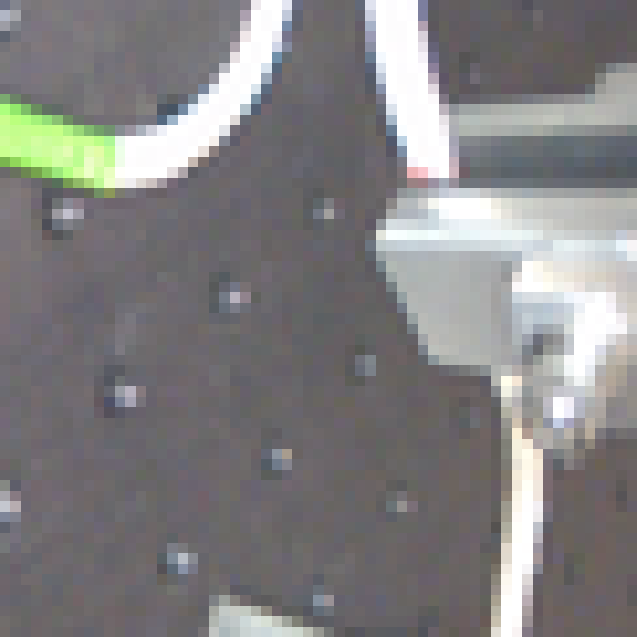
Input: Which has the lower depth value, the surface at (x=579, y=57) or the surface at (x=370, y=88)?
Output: the surface at (x=370, y=88)
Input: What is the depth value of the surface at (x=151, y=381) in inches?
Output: ~7.0 inches
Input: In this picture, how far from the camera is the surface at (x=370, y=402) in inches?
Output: ~8.4 inches
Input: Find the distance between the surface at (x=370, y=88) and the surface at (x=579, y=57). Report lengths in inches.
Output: ~2.9 inches
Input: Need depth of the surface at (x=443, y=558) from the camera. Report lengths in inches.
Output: ~9.1 inches
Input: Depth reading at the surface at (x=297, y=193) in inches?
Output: ~7.8 inches
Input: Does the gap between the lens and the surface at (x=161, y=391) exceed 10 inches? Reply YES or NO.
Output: NO
